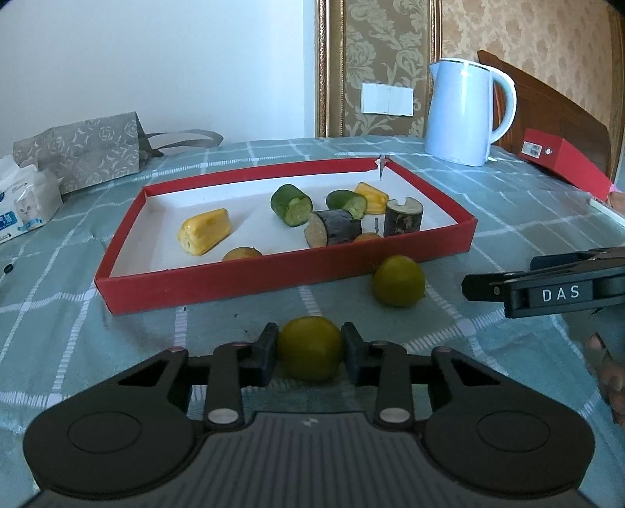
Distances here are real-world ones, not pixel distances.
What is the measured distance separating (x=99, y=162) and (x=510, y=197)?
2.318ft

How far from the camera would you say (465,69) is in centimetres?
43.9

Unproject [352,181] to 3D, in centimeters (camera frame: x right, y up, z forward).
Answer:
(5.6, 10.3, 37.1)

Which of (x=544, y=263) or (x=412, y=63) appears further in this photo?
(x=412, y=63)

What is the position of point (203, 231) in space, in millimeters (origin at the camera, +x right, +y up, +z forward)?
(-88, 24, 231)

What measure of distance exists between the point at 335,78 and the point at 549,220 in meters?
0.592

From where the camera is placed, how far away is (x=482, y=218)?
1.031 ft

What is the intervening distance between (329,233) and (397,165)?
190mm

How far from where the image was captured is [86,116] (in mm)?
555

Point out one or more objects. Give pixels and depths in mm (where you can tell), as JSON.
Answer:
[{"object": "yellow-green round fruit", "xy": [310, 347], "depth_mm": 125}, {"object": "red tray", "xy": [203, 287], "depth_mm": 184}, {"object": "tissue pack", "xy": [22, 203]}, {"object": "patterned paper bag", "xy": [84, 153], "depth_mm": 383}]

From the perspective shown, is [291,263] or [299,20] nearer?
[291,263]

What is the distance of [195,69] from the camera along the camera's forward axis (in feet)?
1.988

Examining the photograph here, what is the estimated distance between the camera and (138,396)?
6.0 centimetres

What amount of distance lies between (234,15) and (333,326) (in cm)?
82.0

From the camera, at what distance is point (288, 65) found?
2.211 ft

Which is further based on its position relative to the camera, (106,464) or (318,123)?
(318,123)

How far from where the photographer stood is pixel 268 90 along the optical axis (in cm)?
69.8

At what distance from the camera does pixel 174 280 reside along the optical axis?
174mm
